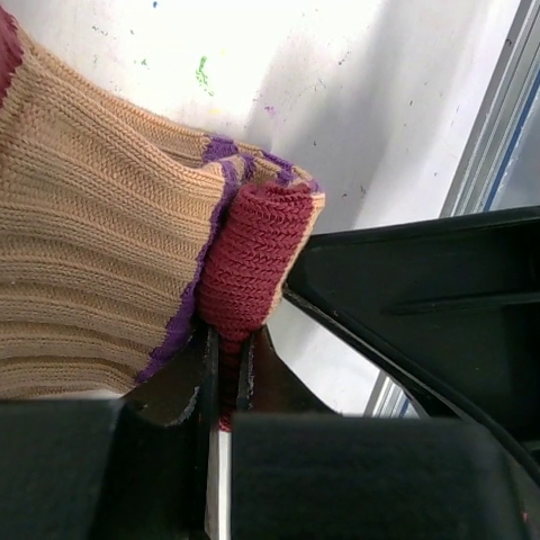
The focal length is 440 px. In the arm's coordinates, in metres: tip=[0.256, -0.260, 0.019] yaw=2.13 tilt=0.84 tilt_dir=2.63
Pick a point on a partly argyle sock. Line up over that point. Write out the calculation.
Partly argyle sock: at (61, 210)
Where the gripper would land: (209, 306)
Gap right in the image ≈ -0.048 m
Gap up in the image ≈ 0.052 m
Image right, in the arm's axes = (cos(yaw), sin(yaw)) = (cos(2.13), sin(2.13)) = (-0.531, 0.848)
Image up, in the arm's axes = (-sin(yaw), cos(yaw)) = (-0.848, -0.531)
Move = gap right × image right + gap up × image up = -0.048 × (-0.531, 0.848) + 0.052 × (-0.848, -0.531) = (-0.019, -0.068) m
Goal = tip + move = (0.256, -0.260) + (-0.019, -0.068) = (0.237, -0.328) m
Distance to move = √((-0.019)² + (-0.068)²) = 0.071 m
Lined up before the move (within 0.02 m)? 0.071 ≥ 0.02, so no
